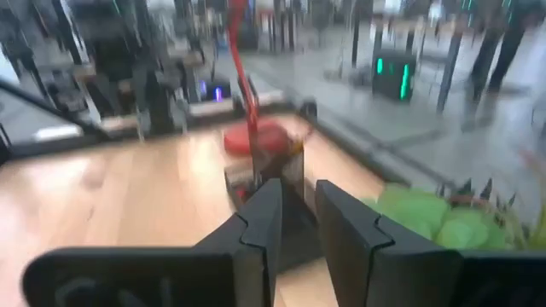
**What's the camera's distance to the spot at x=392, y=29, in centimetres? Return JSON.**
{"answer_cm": 327}

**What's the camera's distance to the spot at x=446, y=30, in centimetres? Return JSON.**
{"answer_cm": 294}

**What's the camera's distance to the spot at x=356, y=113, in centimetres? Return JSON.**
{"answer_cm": 305}

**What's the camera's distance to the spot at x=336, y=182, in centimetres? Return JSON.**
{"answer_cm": 49}

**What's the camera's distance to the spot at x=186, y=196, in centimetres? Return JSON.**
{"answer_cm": 48}

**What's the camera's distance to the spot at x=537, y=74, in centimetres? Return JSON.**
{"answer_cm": 298}

